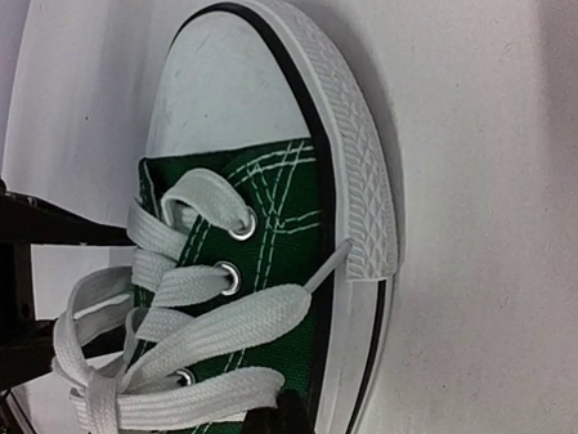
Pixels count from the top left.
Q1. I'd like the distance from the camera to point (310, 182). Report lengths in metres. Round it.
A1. 0.11

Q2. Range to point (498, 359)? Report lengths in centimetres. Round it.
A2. 11

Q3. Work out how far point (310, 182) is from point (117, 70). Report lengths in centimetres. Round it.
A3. 21

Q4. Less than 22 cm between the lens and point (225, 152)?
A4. Yes.

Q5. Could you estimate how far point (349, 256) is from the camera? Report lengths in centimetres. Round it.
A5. 11

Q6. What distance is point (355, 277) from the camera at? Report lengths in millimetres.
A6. 114

